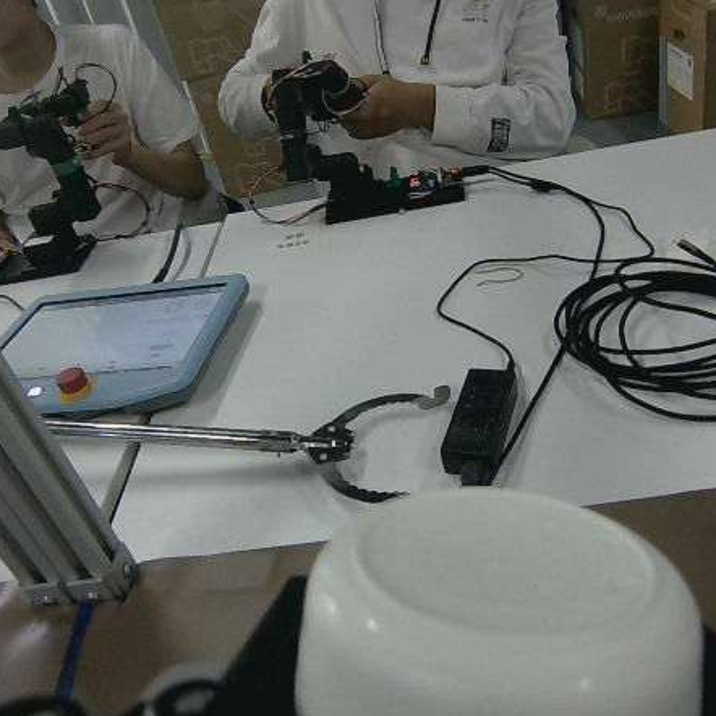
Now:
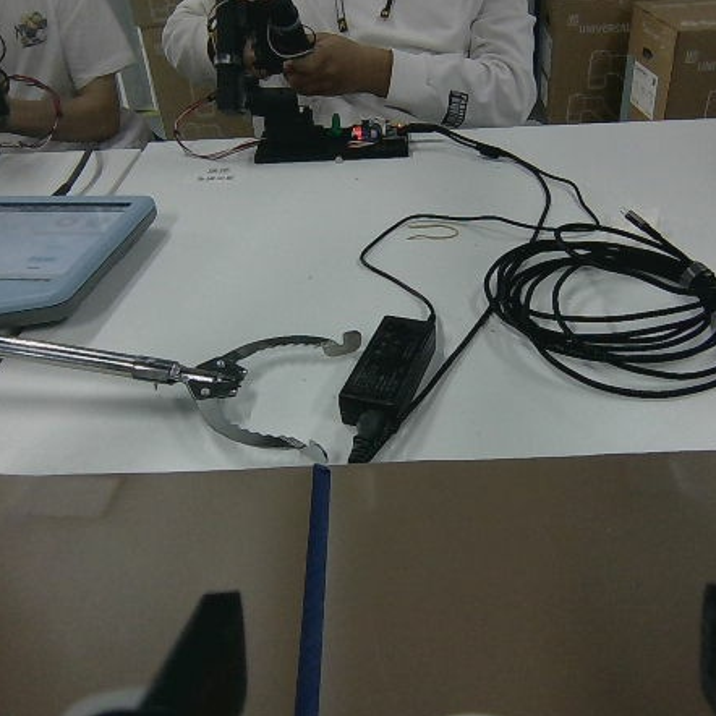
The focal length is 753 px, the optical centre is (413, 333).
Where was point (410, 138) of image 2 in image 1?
[465, 181]
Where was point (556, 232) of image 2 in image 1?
[616, 268]
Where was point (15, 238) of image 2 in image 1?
[132, 329]
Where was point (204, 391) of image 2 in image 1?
[323, 456]
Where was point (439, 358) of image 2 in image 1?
[523, 402]
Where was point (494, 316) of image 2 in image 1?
[567, 355]
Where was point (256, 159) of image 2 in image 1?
[327, 221]
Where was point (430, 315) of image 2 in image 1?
[508, 361]
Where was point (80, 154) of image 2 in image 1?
[170, 236]
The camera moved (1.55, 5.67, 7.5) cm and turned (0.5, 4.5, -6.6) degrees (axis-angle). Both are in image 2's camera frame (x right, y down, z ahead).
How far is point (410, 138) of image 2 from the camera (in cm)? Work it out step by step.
Same point in image 1: (465, 181)
Lens distortion: small
Without the rotation = (465, 181) rotated by (-0.5, -4.5, 6.6) degrees = (423, 192)
Shift in y = 192 - 138 = 54 px
Pixels from centre = 192 - 333 = -141 px
Depth = (focal length × move down - pixels from centre × move ahead) / shift = (753 × 5.67 - (-141) × 7.5) / 54 = (4269.51 - (-1057.5)) / 54 = 5327.01 / 54 = 98.6 cm
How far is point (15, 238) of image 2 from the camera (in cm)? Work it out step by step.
Same point in image 1: (132, 329)
Lens distortion: small
Without the rotation = (132, 329) rotated by (-0.5, -4.5, 6.6) degrees = (65, 299)
Shift in y = 299 - 238 = 61 px
Pixels from centre = 299 - 333 = -34 px
Depth = (focal length × move down - pixels from centre × move ahead) / shift = (753 × 5.67 - (-34) × 7.5) / 61 = (4269.51 - (-255)) / 61 = 4524.51 / 61 = 74.2 cm
